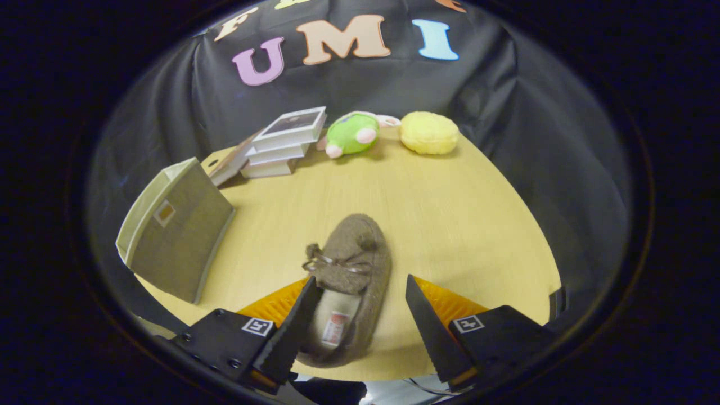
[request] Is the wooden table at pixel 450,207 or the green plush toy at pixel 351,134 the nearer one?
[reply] The wooden table.
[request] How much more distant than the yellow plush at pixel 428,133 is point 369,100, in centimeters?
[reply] 26.3 centimeters.
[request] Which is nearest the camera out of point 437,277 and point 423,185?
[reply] Point 437,277.
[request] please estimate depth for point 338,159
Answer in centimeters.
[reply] 46.0 centimeters.
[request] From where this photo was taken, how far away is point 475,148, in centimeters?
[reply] 45.9 centimeters.
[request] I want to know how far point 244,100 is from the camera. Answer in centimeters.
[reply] 61.3 centimeters.
